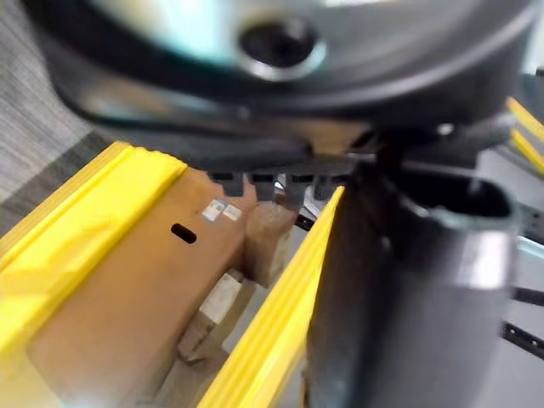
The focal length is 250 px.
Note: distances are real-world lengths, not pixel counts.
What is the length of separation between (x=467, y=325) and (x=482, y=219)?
0.060ft

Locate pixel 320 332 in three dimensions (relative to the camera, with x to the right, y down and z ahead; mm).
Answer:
(10, 32, 71)

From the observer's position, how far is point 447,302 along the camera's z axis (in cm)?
4.3

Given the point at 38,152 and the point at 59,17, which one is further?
the point at 38,152

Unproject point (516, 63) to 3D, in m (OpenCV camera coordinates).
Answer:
(0.038, -0.026, 0.040)

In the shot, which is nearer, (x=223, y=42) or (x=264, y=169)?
(x=223, y=42)

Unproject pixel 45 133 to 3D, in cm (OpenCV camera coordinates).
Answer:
(-57.7, -20.7, 60.3)

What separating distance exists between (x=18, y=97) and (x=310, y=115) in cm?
79.3

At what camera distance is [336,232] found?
0.068 metres

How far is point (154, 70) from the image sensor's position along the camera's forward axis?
4.2 centimetres

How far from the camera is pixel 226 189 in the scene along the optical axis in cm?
12.5

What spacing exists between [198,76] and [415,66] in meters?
0.036

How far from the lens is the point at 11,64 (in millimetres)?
493

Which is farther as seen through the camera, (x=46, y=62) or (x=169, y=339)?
(x=169, y=339)

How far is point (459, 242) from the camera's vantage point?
3.9 cm

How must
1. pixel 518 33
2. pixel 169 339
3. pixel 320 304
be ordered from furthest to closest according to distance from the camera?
pixel 169 339 → pixel 320 304 → pixel 518 33

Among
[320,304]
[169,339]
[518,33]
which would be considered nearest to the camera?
[518,33]

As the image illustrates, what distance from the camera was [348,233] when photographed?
6.0 cm

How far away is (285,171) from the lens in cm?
8.5

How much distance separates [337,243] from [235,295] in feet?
1.661

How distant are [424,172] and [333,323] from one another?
4.1 cm

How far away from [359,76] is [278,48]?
14 mm

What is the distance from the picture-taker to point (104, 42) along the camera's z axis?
4.0 cm
